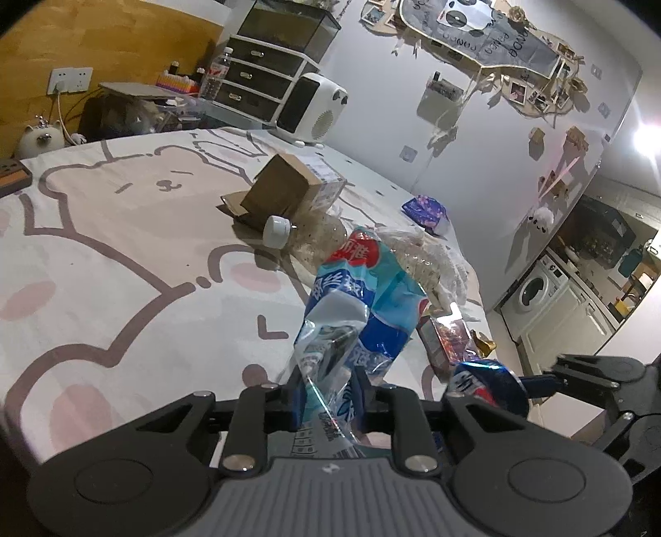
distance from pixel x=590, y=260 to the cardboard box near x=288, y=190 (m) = 3.607
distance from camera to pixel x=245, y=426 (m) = 0.075
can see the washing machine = yep
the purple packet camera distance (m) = 0.763
